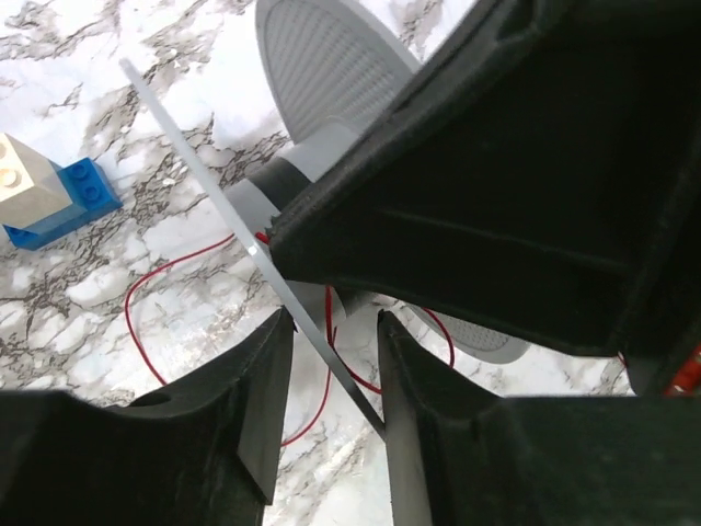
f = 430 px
<question>Along the tool's pointing axis, how far past the tip is the blue brick at (83,180)?
1. 22.7 cm
2. 13.5 cm</question>
<answer>2</answer>
<question>Is the blue brick at (83,180) positioned to the left or right of the gripper in this frame?
1. left
2. right</question>
<answer>1</answer>
